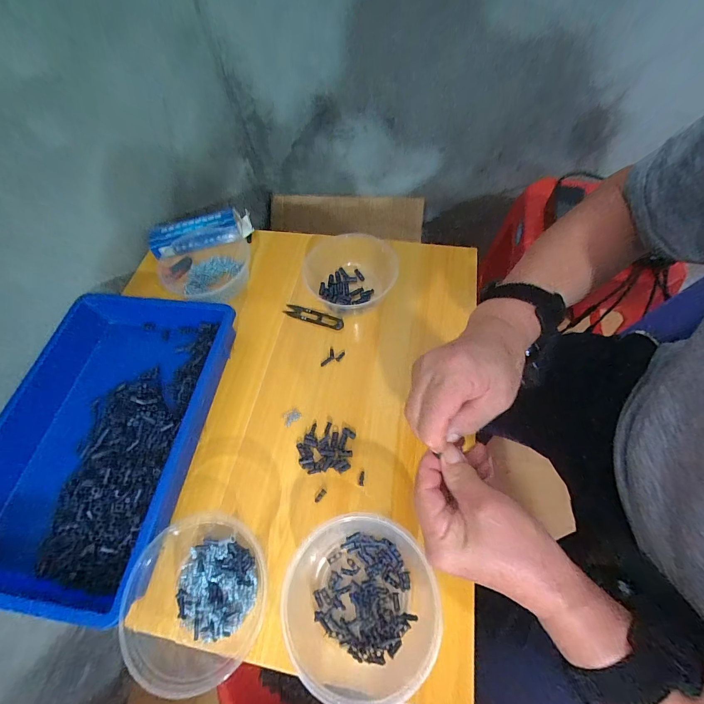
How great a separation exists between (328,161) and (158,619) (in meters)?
0.942

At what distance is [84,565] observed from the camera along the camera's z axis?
359 millimetres

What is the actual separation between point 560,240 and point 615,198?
0.188 feet

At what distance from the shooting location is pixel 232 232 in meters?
0.579

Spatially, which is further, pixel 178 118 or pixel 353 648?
pixel 178 118

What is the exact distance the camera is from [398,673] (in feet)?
1.025

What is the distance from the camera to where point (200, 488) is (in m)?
0.414

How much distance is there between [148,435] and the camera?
43.5cm

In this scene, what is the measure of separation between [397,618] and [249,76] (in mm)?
918

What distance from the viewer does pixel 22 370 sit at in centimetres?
44.0

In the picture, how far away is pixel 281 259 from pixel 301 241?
0.050 m

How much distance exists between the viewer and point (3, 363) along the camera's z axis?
1.378ft

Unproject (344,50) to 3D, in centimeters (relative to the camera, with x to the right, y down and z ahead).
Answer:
(-1.3, -52.0, 57.7)

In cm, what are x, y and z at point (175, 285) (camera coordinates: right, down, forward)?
(-29.4, -11.1, 55.7)

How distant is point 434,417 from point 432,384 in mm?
26

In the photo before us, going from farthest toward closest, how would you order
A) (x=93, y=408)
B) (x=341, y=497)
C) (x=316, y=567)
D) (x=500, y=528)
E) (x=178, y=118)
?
(x=178, y=118) → (x=93, y=408) → (x=341, y=497) → (x=316, y=567) → (x=500, y=528)

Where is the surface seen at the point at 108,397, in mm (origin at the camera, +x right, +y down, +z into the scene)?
(-334, 62, 457)

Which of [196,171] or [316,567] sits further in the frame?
[196,171]

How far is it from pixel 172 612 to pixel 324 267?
0.478 meters

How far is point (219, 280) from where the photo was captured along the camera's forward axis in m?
0.554

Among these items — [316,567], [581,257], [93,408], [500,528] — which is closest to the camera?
[500,528]

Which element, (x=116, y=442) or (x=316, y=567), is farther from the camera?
(x=116, y=442)

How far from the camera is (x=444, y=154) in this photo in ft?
2.896
